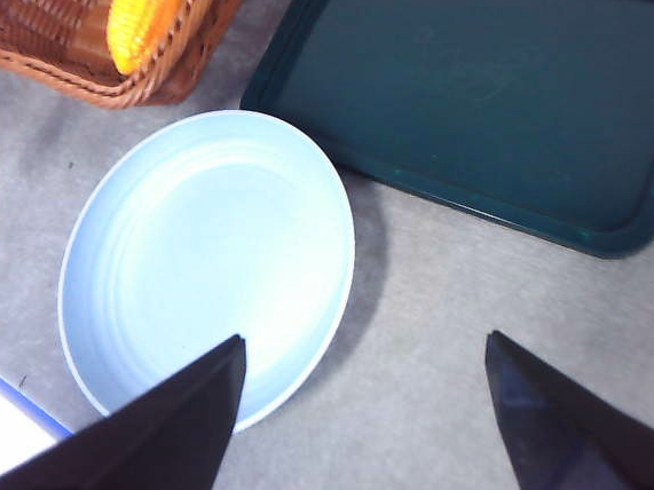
> Check whether the end effector's approach axis comes within 40 millimetres of the flat black tray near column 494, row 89.
Nope
> From fingertips to the light blue plate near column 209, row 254, what's the distance? Measure in millimetres.
233 millimetres
> Report the distance the flat black tray lies ahead of the fingertips along the gripper's heading. Measure in millimetres.
212 millimetres
